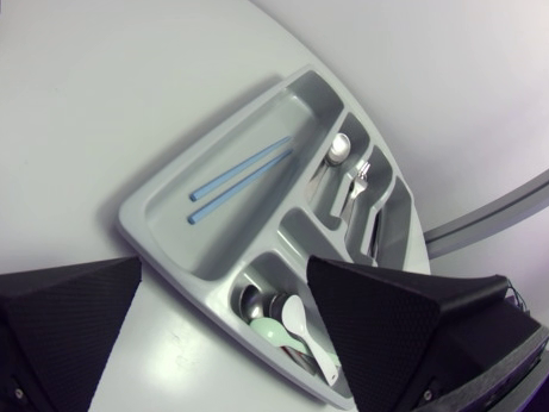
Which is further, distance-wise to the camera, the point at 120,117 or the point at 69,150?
the point at 120,117

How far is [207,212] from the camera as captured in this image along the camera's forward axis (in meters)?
0.22

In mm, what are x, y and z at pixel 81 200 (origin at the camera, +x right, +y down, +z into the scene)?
(-138, -3, 160)

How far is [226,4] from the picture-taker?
0.43 meters

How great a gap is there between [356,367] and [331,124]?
1.042 feet

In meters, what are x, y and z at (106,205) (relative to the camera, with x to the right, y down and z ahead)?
(-0.123, 0.001, 0.172)

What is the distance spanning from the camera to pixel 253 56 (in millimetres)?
389

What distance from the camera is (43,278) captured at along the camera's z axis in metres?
0.04

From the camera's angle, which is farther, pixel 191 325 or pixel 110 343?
pixel 191 325

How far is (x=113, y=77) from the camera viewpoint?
0.696ft

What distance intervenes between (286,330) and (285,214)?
0.10 meters

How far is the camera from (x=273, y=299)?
8.65 inches

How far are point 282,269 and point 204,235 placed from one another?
2.78 inches

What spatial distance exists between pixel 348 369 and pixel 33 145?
0.24 metres

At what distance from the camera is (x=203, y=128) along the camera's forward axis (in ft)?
0.86

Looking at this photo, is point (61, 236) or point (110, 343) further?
point (61, 236)

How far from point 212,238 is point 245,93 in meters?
0.21

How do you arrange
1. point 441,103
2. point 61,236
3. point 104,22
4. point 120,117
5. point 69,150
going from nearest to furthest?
point 61,236 → point 69,150 → point 120,117 → point 104,22 → point 441,103

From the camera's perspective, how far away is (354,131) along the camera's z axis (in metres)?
0.41

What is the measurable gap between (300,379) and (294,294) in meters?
0.07

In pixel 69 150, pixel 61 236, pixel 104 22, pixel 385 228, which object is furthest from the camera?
pixel 385 228

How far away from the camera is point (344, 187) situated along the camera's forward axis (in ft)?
1.15

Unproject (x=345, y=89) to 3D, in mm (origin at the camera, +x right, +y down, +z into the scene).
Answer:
(183, -276, 602)
